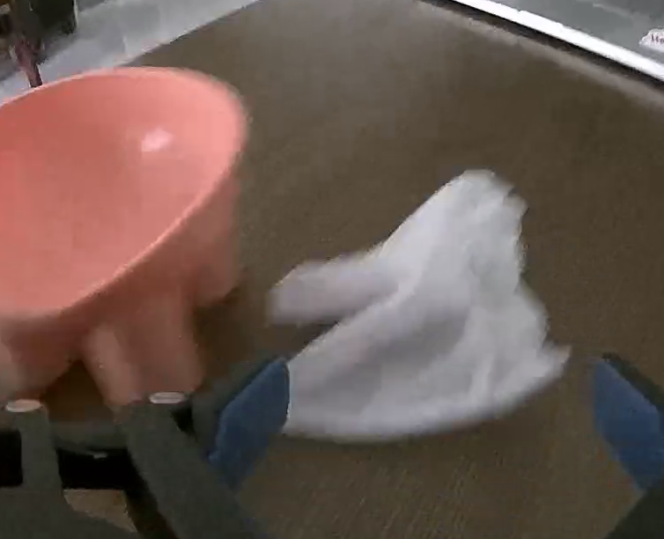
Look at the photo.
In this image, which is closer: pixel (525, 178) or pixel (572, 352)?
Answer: Pixel (572, 352)
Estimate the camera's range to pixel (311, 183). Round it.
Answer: 0.32 m
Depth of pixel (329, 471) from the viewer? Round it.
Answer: 0.20 m
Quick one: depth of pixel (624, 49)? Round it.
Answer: 0.42 m
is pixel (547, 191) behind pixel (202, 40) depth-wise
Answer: No
